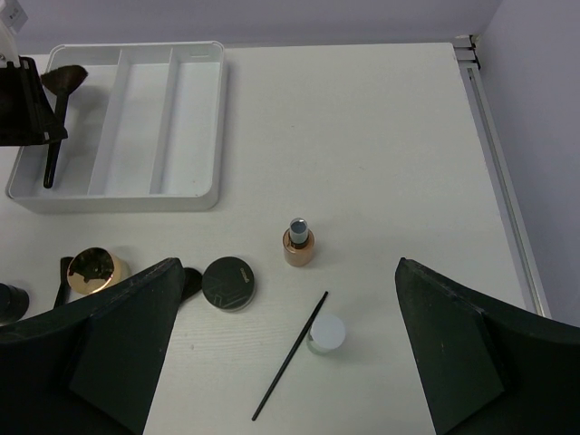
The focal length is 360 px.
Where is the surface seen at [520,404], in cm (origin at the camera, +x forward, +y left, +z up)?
(6.8, -4.5, -3.6)

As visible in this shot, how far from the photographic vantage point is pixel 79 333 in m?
0.079

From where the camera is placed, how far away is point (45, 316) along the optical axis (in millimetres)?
86

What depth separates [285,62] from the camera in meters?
0.585

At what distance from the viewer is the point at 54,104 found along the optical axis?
0.540 m

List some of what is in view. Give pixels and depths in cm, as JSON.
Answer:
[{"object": "round black compact", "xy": [227, 283], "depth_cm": 41.9}, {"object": "pale green bottle", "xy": [326, 333], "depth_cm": 30.8}, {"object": "gold-tan jar", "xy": [93, 269], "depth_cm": 40.8}, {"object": "tan bottle", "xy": [298, 245], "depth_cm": 39.3}, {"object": "thin black brush", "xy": [290, 355], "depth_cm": 40.6}]

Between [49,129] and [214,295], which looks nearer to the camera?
[214,295]

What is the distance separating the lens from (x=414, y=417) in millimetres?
382

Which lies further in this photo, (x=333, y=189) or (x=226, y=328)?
(x=333, y=189)

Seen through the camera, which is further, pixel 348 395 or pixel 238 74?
pixel 238 74

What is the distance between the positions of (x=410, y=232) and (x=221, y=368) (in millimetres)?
287

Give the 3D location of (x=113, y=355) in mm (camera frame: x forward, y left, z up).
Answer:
(94, 46, -37)

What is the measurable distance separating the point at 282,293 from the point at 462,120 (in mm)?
376

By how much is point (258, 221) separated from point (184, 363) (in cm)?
19.3

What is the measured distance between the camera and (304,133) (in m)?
0.528

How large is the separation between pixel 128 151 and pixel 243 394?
365mm

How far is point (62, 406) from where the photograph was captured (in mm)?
74

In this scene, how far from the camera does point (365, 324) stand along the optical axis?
1.379 feet
